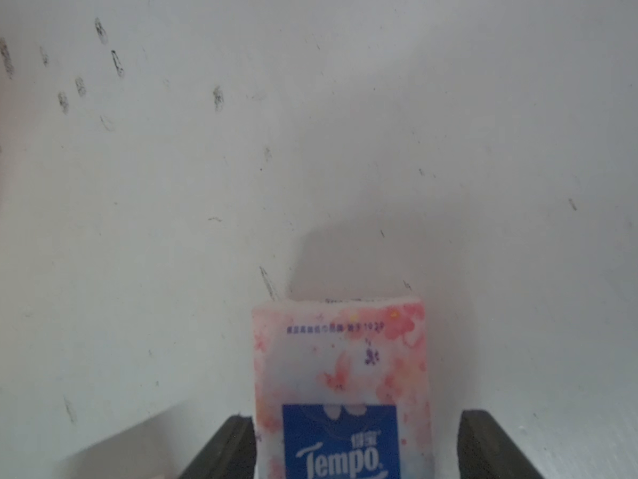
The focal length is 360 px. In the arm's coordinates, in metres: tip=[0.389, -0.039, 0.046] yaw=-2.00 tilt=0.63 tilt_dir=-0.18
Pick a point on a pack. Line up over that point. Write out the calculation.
Pack: at (341, 368)
Spot straight below the gripper: (339, 423)
Gap right in the image ≈ 0.001 m
Gap up in the image ≈ 0.014 m
Image right, in the arm's axes = (cos(yaw), sin(yaw)) = (cos(-2.00), sin(-2.00)) = (-0.416, -0.909)
Image up, in the arm's axes = (-sin(yaw), cos(yaw)) = (0.909, -0.416)
Move = gap right × image right + gap up × image up = 0.001 × (-0.416, -0.909) + 0.014 × (0.909, -0.416) = (0.012, -0.007) m
Target = tip + move = (0.389, -0.039) + (0.012, -0.007) = (0.401, -0.046) m
Distance to move = √(0.012² + (-0.007)²) = 0.014 m
Lined up before moving (within 0.02 m)? 0.014 < 0.02, so yes
